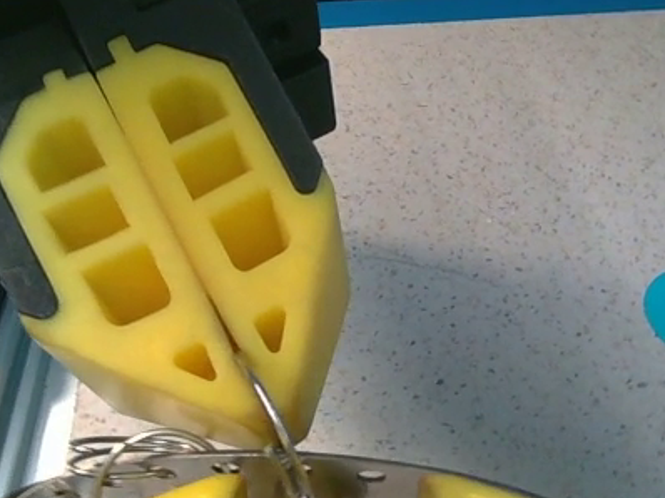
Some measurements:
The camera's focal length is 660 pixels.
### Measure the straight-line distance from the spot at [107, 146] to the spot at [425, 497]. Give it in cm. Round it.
7 cm

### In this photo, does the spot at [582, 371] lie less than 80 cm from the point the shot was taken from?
yes

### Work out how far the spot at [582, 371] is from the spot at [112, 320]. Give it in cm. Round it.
30 cm

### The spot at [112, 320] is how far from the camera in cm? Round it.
10 cm

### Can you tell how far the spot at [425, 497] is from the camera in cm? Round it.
8 cm

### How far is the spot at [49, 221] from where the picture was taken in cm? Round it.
10 cm

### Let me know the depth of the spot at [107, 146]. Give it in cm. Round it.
10 cm

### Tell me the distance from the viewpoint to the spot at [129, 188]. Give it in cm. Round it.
10 cm

